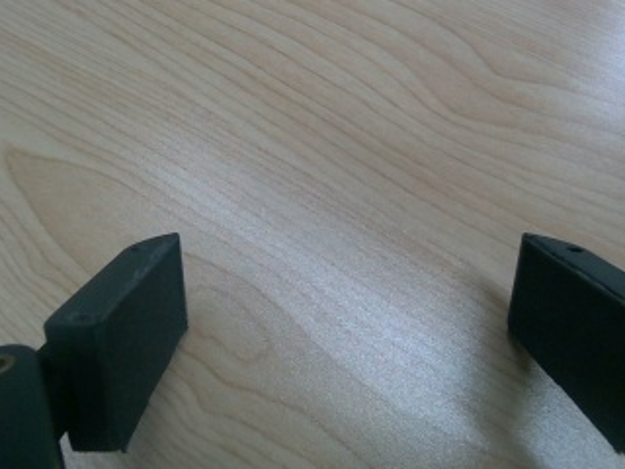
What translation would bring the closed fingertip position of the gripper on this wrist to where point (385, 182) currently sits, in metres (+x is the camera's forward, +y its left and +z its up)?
(0.010, -0.013, 0.021)

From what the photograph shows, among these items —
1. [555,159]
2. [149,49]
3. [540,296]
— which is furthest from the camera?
[149,49]

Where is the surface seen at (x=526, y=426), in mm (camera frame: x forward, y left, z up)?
(92, -46, -42)

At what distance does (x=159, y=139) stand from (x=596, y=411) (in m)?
0.13

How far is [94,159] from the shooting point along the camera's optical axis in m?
0.13

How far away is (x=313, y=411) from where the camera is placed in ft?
0.30

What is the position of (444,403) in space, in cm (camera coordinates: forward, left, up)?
(9.4, -2.9, -3.7)

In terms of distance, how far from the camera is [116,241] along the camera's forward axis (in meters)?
0.11

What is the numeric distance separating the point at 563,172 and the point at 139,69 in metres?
0.14

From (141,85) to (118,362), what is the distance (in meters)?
0.11

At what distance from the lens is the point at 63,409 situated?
61 millimetres

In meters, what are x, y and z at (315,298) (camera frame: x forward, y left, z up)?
(0.106, -0.001, -0.016)

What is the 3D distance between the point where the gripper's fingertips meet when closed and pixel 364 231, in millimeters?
10

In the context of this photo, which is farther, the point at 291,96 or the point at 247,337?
the point at 291,96

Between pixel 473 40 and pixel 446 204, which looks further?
pixel 473 40

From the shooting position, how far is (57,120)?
13.4 centimetres

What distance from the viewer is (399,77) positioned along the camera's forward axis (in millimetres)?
143

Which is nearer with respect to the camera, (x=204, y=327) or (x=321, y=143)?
(x=204, y=327)

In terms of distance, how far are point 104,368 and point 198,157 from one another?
7.9 centimetres

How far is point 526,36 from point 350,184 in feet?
0.31

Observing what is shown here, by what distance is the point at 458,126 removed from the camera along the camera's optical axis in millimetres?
133

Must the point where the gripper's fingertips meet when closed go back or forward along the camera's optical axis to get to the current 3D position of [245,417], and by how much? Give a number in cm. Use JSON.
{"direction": "back", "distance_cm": 2.0}

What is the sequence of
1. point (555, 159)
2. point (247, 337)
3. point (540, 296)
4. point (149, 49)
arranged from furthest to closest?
point (149, 49)
point (555, 159)
point (247, 337)
point (540, 296)

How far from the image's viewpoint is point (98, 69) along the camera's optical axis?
14.5 centimetres

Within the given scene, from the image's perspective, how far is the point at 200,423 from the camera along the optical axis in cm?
9.2

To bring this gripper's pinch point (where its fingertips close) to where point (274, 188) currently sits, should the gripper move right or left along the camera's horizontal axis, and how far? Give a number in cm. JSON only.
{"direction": "left", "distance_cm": 1.9}
